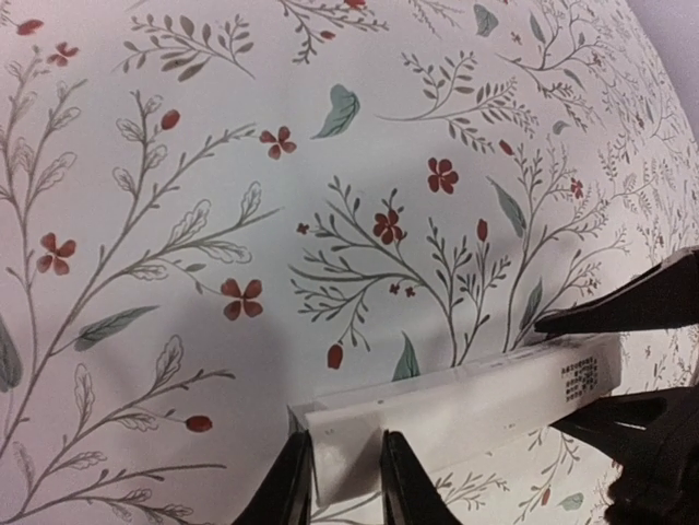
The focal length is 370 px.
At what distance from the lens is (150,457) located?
0.093 meters

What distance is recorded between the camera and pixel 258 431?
10.7 cm

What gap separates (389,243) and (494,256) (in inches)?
2.07

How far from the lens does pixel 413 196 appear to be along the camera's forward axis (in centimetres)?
14.1

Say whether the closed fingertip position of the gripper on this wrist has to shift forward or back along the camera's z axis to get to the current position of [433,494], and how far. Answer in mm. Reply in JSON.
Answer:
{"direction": "back", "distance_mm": 30}

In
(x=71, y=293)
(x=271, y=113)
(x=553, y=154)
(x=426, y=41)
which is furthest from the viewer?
(x=553, y=154)

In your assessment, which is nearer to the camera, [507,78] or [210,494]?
[210,494]

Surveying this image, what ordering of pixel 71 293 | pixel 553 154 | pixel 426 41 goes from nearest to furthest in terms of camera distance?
pixel 71 293 → pixel 426 41 → pixel 553 154

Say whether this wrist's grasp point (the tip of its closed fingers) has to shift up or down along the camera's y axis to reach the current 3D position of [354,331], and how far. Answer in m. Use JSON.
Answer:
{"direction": "up", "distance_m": 0.027}

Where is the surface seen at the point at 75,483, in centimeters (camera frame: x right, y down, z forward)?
(-8.6, 7.2, 8.1)

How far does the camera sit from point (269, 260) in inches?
4.61

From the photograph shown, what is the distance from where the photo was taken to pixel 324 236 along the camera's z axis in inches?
4.93

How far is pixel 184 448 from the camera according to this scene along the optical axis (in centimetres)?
9.8

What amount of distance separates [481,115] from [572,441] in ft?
0.592

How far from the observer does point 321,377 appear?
0.386 feet

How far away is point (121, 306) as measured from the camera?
97mm

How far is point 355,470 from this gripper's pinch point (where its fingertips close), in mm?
8

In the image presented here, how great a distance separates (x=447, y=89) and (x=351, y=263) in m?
0.098

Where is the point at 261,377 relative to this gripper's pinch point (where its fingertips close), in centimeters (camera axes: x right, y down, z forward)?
(-2.7, -1.5, 1.8)

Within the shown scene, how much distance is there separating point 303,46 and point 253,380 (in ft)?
0.412

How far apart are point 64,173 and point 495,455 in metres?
0.200

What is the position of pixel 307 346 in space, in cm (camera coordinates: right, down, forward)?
(-1.3, 2.9, 11.8)

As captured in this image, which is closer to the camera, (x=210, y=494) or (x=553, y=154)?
(x=210, y=494)

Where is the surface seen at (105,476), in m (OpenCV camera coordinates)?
(-0.076, 0.069, 0.086)

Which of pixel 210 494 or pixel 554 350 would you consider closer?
pixel 210 494

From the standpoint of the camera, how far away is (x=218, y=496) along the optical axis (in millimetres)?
99

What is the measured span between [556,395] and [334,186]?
0.116 metres
